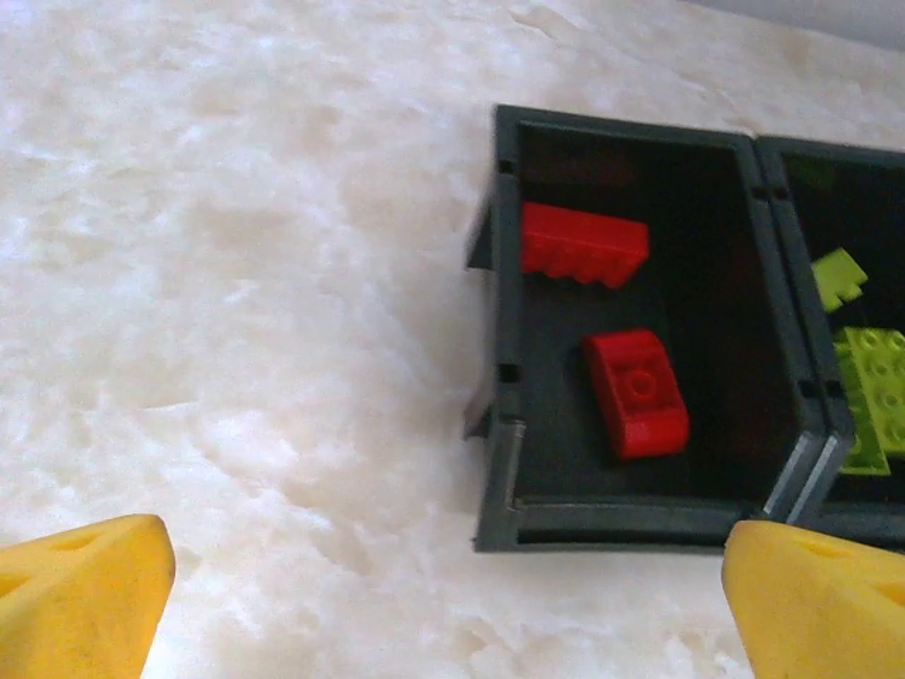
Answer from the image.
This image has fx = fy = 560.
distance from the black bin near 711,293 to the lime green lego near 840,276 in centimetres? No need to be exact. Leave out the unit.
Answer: 8
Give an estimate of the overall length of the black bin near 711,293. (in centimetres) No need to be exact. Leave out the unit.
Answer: 18
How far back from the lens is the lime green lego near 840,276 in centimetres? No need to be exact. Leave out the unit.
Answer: 28
